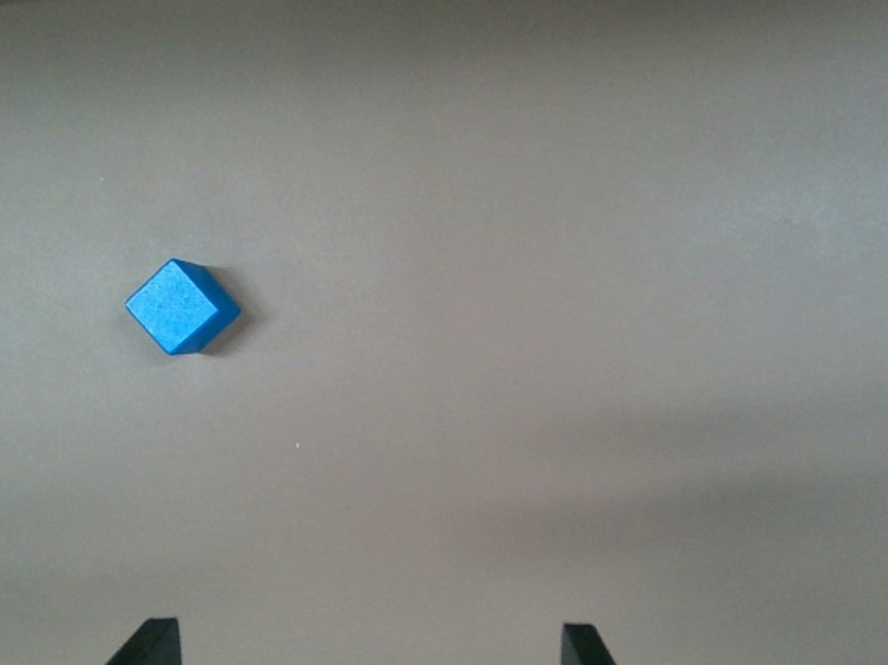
To be level with the blue block at [184, 308], the gripper must still advance 29 cm.
The blue block at [184, 308] is positioned to the gripper's left.
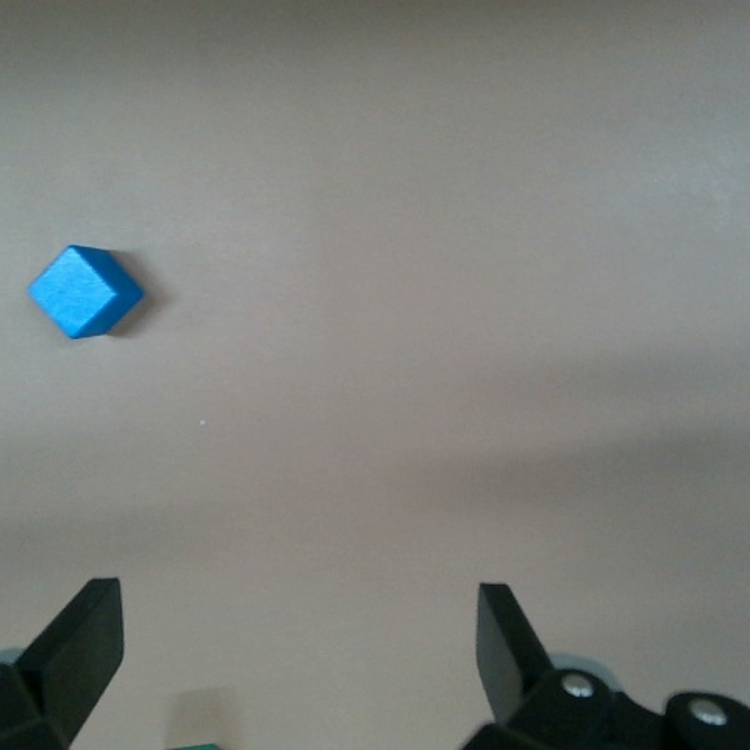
To be level with the blue block at [83, 289], the gripper must still advance 27 cm.
The blue block at [83, 289] is positioned to the gripper's left.
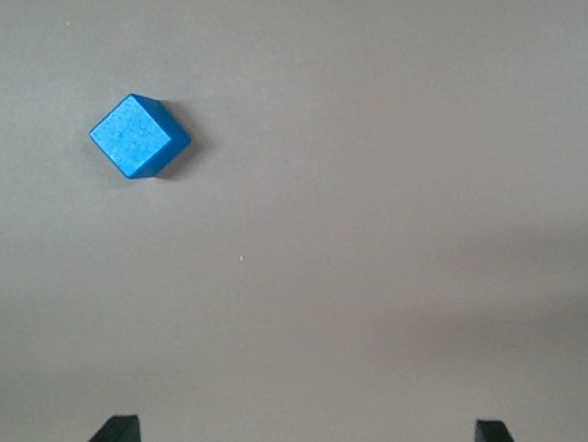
To be level with the blue block at [140, 137], the gripper must still advance 29 cm.
The blue block at [140, 137] is positioned to the gripper's left.
